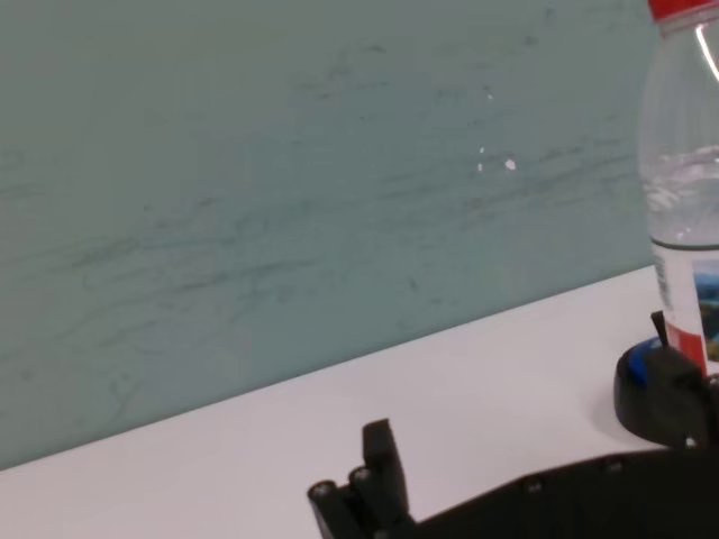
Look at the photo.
Give a pixel on the bottle, and its distance along the optical axis in centimetres. It may not be in the frame, in which case answer missing.
Answer: (684, 168), 25 cm
